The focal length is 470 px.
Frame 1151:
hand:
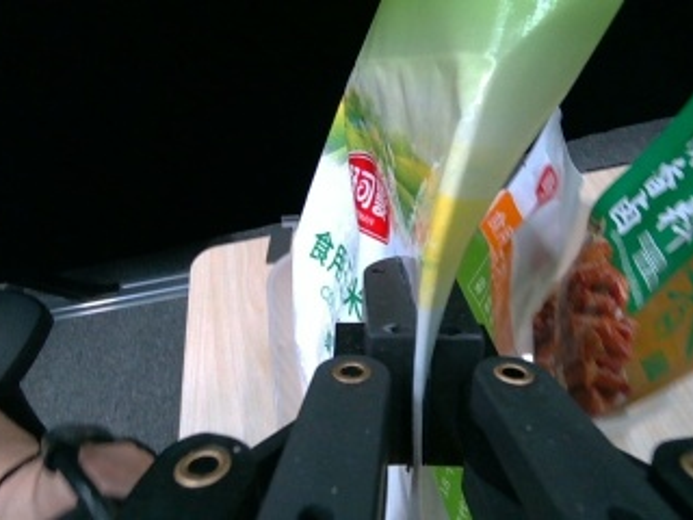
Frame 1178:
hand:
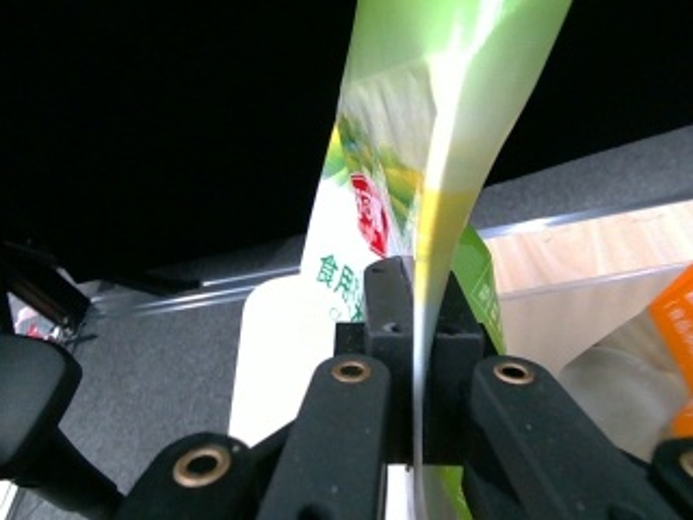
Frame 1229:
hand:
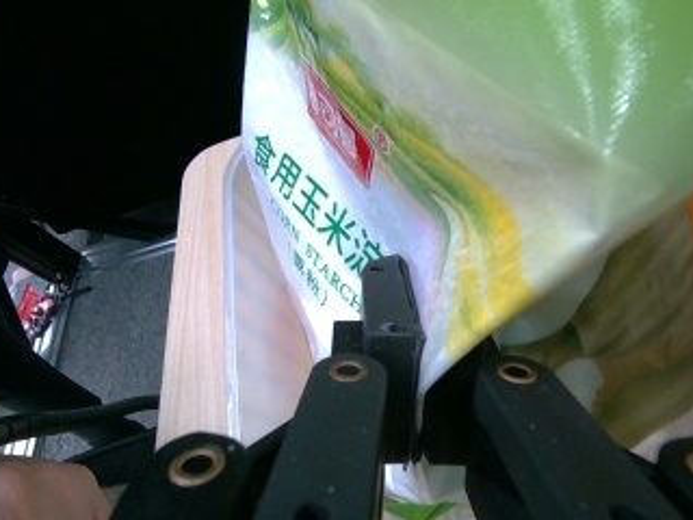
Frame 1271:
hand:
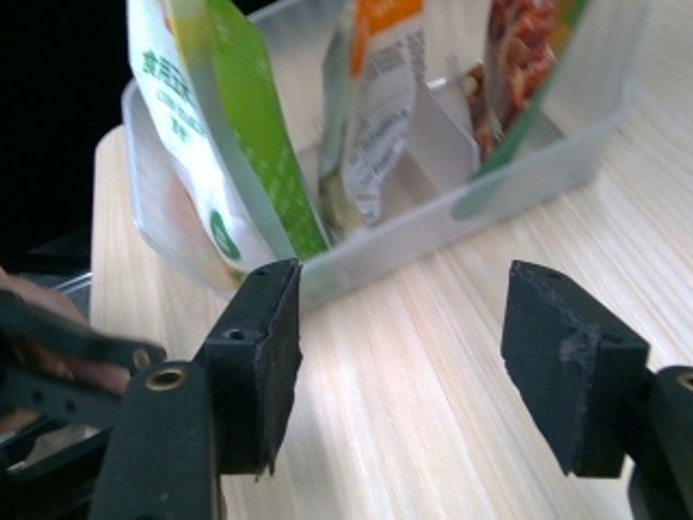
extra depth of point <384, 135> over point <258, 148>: 1.4 inches.
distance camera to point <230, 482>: 8.8 inches.
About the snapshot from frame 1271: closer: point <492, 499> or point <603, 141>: Point <492, 499>.
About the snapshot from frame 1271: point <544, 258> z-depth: 9.5 inches.
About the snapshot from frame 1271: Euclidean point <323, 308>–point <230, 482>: 3.8 inches.
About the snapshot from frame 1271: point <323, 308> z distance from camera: 10.3 inches.
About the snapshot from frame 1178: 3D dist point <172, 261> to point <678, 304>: 41.8 inches.
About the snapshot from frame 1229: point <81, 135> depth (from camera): 35.8 inches.
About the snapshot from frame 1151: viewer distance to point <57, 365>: 45.5 inches.
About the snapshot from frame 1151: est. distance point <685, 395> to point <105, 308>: 50.2 inches.
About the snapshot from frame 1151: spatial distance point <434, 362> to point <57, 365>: 51.9 inches.
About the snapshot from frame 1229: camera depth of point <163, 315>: 44.2 inches.
